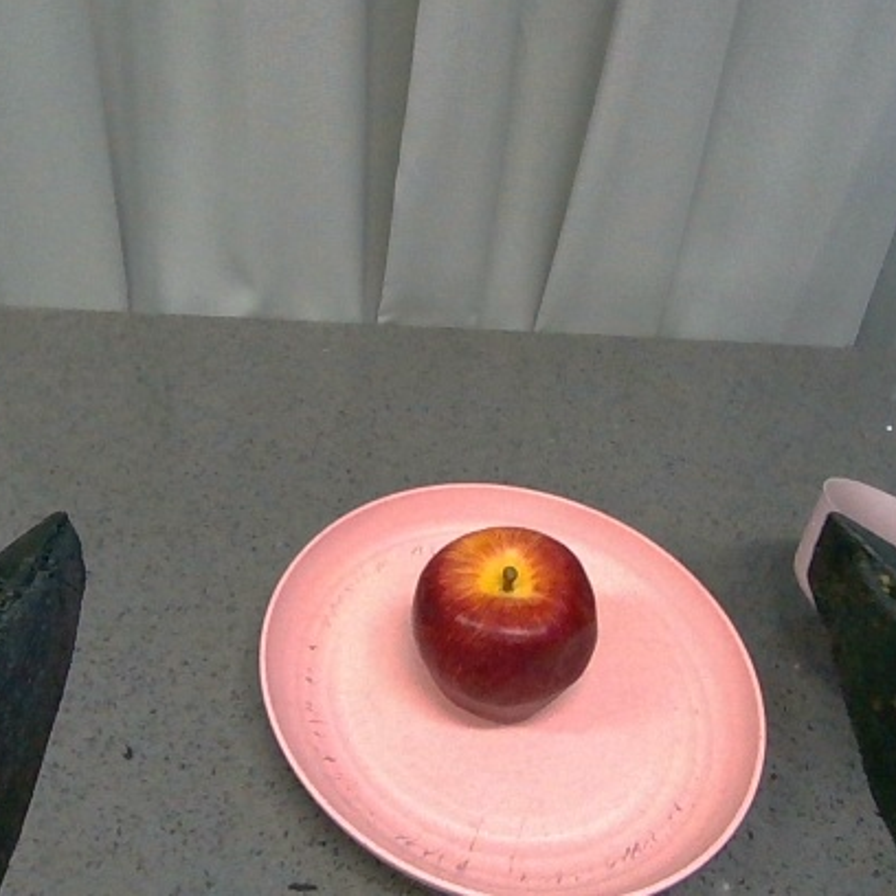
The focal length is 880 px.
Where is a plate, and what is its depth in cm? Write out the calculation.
Pixel: (666, 743)
Opposite edges: (262, 689), (760, 689)
Size in the image = 760 - 262 = 498 px
True size ≈ 22.1 cm
Depth = focal length × true size / size in the image = 880 × 22.1 / 498 = 39.1 cm
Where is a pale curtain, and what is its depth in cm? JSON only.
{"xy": [359, 62], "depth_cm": 59.7}
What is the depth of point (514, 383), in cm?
64.4
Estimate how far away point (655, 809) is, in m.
0.36
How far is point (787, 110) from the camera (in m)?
0.61
